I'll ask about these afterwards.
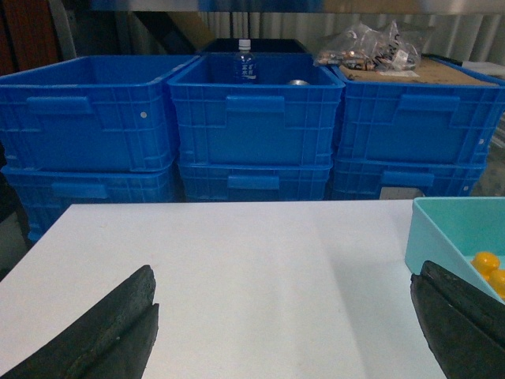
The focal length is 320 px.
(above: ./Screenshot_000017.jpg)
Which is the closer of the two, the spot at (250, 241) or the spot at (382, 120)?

spot at (250, 241)

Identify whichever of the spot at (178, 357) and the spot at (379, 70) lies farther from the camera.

spot at (379, 70)

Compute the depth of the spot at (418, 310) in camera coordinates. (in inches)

3.9

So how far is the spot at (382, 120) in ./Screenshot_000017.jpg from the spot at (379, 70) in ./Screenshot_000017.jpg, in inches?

8.2

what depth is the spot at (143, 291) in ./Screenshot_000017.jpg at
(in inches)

3.6

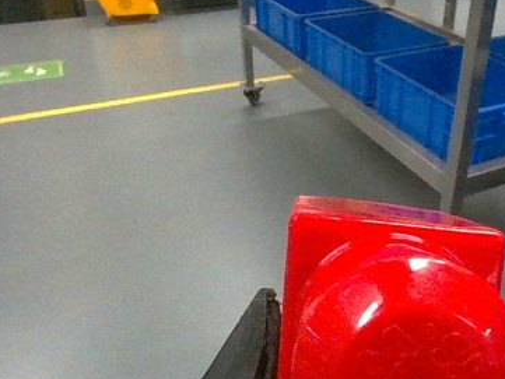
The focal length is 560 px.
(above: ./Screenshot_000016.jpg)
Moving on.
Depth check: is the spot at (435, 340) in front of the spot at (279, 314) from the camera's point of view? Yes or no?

yes

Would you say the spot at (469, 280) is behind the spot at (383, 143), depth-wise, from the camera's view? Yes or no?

no

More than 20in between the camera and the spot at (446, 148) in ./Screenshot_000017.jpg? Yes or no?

yes

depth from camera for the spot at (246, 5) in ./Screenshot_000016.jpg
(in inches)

97.2

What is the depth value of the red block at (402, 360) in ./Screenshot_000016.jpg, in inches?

2.4

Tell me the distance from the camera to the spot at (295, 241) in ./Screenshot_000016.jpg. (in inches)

3.1

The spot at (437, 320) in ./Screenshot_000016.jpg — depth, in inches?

2.4

